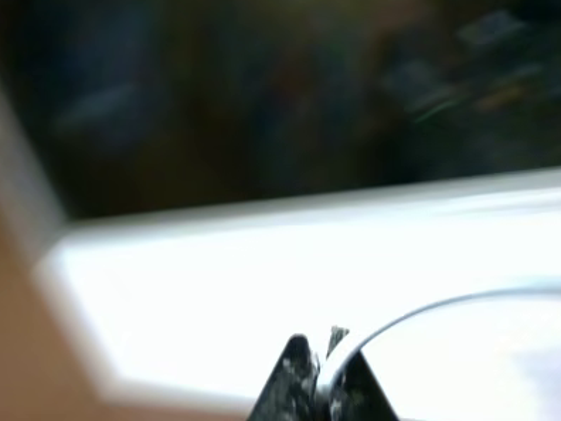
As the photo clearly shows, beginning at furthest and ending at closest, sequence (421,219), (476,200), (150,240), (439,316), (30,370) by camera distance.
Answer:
(30,370), (150,240), (439,316), (421,219), (476,200)

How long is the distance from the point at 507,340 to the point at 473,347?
48 mm

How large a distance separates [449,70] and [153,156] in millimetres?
520

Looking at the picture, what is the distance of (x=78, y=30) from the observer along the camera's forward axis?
2.587 feet

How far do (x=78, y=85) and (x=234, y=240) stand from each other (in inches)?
15.98

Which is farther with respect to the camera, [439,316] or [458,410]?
[458,410]

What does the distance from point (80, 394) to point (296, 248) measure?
26.22 inches

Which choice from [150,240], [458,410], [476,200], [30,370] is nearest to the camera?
[476,200]

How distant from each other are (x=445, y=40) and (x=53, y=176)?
2.678 feet

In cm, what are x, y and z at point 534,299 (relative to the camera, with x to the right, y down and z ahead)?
(31.6, 11.1, 55.0)

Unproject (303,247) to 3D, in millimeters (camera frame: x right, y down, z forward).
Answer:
(36, 55, 688)

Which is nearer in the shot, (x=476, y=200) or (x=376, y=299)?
(x=476, y=200)

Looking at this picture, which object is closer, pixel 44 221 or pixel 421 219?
pixel 421 219

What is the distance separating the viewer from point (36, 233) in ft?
3.226

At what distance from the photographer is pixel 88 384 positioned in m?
1.052

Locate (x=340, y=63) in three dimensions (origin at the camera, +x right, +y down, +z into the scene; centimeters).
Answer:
(8.1, -19.7, 60.8)

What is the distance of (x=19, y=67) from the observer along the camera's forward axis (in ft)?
2.923

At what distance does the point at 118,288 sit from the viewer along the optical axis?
3.161 feet

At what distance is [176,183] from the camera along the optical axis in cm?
83.3

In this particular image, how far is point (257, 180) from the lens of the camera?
749mm

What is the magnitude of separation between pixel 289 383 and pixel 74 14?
2.825ft

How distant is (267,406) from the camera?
0.214ft

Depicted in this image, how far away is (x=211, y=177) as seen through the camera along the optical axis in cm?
78.9
